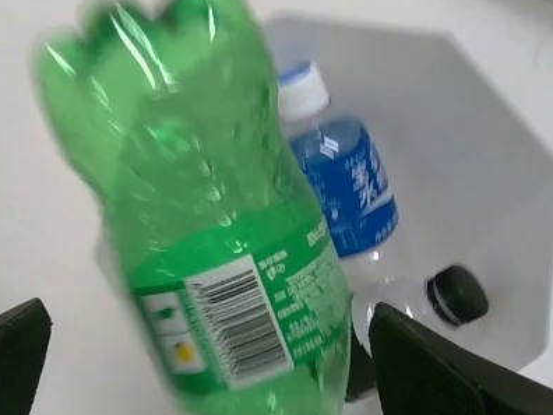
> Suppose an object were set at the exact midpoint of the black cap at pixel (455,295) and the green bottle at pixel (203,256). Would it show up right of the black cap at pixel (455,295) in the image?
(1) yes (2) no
(2) no
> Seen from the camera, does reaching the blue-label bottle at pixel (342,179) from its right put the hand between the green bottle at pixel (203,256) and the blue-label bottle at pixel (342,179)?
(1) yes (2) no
(2) no
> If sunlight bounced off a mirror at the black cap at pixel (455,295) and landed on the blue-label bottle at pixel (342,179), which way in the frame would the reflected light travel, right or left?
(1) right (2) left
(2) left
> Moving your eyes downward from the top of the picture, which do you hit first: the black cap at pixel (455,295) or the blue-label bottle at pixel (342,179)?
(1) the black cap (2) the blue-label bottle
(2) the blue-label bottle
